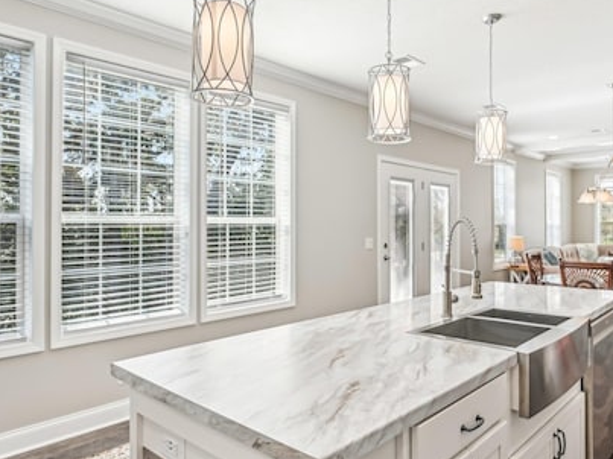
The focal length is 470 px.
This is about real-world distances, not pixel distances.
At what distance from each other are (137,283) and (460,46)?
294 cm

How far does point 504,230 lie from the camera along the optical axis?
25.0 ft

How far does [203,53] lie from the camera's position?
1.62 meters

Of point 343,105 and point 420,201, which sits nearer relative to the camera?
point 343,105

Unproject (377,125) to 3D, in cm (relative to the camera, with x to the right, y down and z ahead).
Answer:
(33, -48, 216)

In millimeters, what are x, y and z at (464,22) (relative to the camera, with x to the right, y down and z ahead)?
(1082, -1413, 3160)

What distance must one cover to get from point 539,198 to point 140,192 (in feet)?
25.3

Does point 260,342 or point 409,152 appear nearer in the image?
point 260,342

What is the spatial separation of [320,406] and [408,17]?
2.76m

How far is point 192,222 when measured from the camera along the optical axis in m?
3.52

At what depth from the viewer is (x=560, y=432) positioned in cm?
190

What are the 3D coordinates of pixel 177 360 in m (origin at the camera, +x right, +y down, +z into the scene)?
(-0.41, 0.42, 1.56)

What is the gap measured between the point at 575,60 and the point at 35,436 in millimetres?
4720

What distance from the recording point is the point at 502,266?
7381 mm

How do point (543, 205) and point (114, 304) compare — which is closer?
point (114, 304)

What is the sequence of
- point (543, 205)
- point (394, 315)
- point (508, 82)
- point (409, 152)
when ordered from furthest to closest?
point (543, 205) → point (409, 152) → point (508, 82) → point (394, 315)

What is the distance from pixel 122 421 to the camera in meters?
3.17

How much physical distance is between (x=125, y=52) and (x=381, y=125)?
1997 millimetres

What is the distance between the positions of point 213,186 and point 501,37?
2.41 metres

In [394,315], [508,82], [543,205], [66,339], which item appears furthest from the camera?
[543,205]

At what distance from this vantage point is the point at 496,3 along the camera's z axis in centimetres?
289

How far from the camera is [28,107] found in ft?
9.31

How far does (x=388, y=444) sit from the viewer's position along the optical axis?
1104 millimetres
